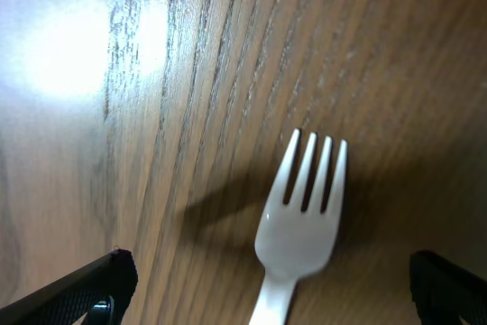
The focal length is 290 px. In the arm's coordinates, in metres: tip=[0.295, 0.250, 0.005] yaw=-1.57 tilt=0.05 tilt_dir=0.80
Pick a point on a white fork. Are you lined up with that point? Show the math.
White fork: at (298, 225)
Where the gripper would land: (266, 241)
Error right in the image ~ 0.011 m
Error up in the image ~ 0.008 m
Image right, in the arm's axes = (cos(yaw), sin(yaw)) = (cos(-1.57), sin(-1.57)) = (0.001, -1.000)
Image up, in the arm's axes = (-sin(yaw), cos(yaw)) = (1.000, 0.001)
Move = error right * image right + error up * image up = 0.011 * (0.001, -1.000) + 0.008 * (1.000, 0.001) = (0.008, -0.011) m
New position = tip + move = (0.295, 0.250) + (0.008, -0.011) = (0.303, 0.239) m
Length of the move = sqrt(0.008**2 + (-0.011)**2) = 0.014 m
Lined up (within 0.02 m)? 0.014 < 0.02, so yes
